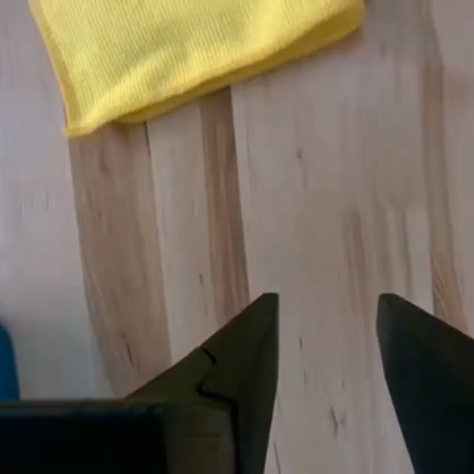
- distance gripper fingertips→the towel at x=188, y=48?
- approximately 0.157 meters
